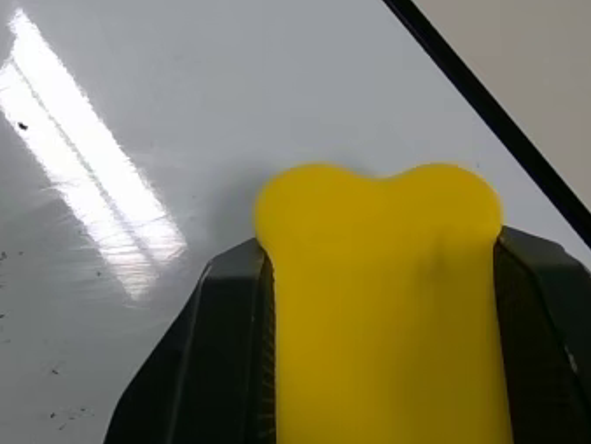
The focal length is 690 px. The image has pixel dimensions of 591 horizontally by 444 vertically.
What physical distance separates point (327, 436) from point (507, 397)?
0.071 feet

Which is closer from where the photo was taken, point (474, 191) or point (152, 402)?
point (152, 402)

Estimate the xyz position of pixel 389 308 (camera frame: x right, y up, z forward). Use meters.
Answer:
(0.012, -0.011, 0.087)

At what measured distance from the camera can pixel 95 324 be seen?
11.1cm

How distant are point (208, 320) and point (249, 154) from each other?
0.048 meters

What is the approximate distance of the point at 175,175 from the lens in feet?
0.384

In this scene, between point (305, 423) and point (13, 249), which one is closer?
point (305, 423)

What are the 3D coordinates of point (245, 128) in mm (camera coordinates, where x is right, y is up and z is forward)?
(-9, 16, 118)

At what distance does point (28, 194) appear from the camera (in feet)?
0.379

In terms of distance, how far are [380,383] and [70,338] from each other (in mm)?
54

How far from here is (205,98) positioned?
0.392 feet

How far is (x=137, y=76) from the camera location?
120 millimetres

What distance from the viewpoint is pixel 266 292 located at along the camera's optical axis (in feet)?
0.276

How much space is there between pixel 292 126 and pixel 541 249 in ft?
0.160

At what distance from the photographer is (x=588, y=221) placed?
4.54 inches

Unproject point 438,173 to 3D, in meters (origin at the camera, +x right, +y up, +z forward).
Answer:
(0.020, 0.007, 0.095)

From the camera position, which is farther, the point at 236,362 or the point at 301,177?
the point at 301,177

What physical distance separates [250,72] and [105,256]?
0.040 meters

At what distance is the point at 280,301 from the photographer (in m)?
0.088

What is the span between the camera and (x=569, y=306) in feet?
0.239

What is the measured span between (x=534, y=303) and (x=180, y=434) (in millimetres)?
40
